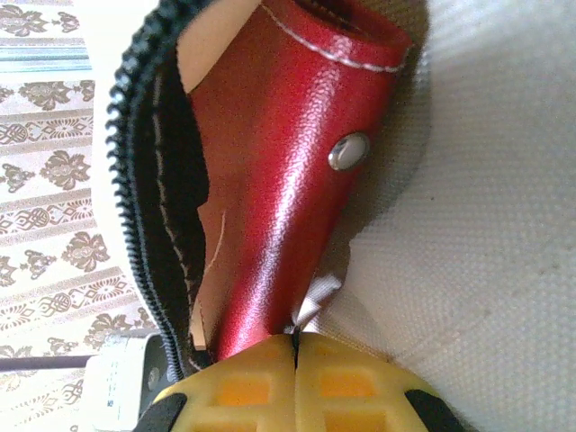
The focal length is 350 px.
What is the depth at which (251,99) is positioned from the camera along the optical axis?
6.0 cm

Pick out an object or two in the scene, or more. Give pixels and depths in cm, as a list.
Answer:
- black zipper (149, 180): 5.4 cm
- red leather case (279, 180): 6.4 cm

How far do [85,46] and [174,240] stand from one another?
26.95 inches

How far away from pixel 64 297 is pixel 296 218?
62.4 centimetres

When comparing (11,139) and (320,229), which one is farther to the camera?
(11,139)

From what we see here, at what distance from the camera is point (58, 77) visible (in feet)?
1.937

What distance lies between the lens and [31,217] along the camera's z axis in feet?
1.813

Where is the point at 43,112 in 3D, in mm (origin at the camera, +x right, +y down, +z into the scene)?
(-413, -172, 581)

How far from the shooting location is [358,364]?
72mm

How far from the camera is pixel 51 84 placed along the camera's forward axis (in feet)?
1.943

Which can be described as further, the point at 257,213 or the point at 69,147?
the point at 69,147

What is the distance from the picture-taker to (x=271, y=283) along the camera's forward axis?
7.6cm

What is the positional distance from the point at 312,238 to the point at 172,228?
2.7 centimetres

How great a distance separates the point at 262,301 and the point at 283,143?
0.038 meters

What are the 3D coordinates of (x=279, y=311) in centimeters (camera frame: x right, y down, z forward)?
(-0.3, 2.2, 8.2)

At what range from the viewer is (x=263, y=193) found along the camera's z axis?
0.220 feet

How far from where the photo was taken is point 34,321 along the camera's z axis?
0.535 meters
